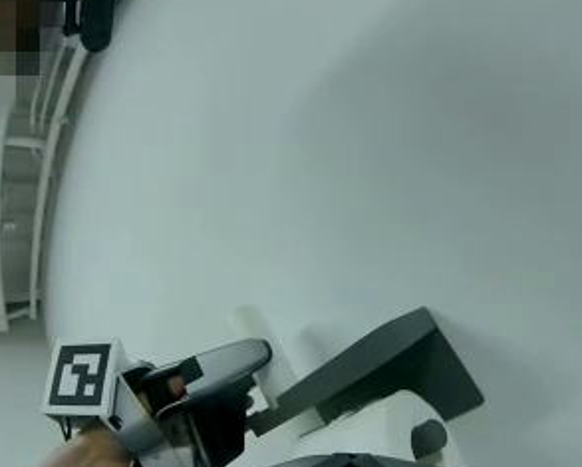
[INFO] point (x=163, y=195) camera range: 53.1 centimetres
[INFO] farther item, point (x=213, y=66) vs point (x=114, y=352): point (x=213, y=66)
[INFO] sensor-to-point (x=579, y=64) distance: 15.8 centimetres
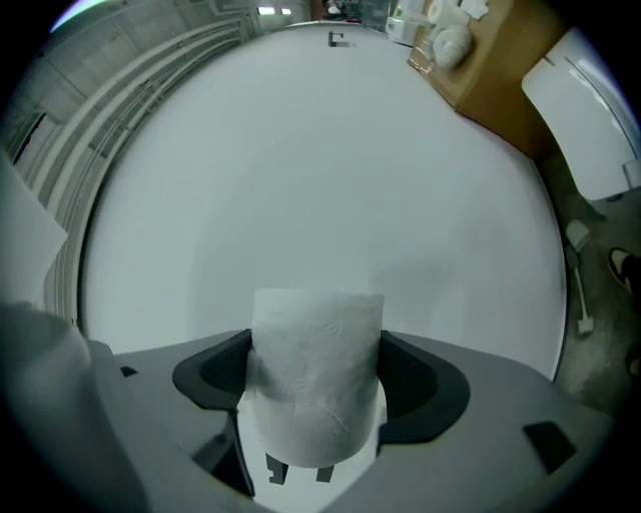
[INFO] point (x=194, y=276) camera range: 23.0 centimetres
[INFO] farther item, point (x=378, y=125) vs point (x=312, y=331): point (x=378, y=125)
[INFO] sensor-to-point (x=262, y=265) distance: 22.6 centimetres
